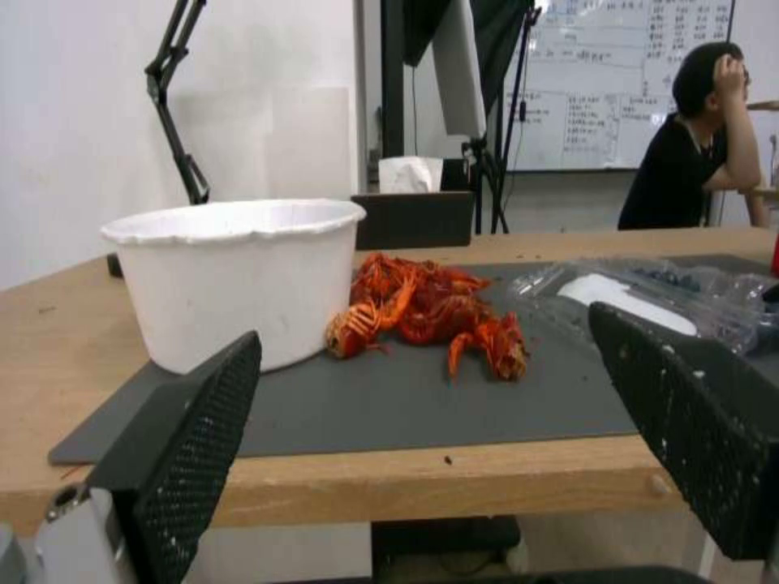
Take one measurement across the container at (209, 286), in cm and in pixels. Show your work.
True size ≈ 17.8 cm
Endpoints: (128, 289), (349, 282)
Apparent size = sqrt((349 - 128)^2 + (289 - 282)^2) = 221 px
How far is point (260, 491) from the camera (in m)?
0.221
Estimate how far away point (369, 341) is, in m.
0.358
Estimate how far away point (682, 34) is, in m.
2.553
